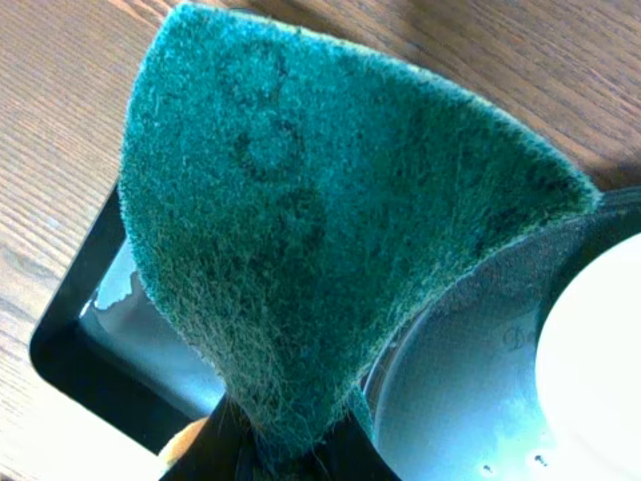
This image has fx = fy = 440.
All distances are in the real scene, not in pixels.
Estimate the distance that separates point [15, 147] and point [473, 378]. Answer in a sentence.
That's roughly 14.1 in.
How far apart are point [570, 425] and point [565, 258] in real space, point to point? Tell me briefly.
~4.7 in
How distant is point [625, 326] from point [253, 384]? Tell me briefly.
Looks like 12.0 in.
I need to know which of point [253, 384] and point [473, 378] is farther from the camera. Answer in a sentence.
It's point [473, 378].
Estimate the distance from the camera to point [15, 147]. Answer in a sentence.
It's roughly 11.3 in from the lens.
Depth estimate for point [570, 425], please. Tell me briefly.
Maybe 12.1 in.
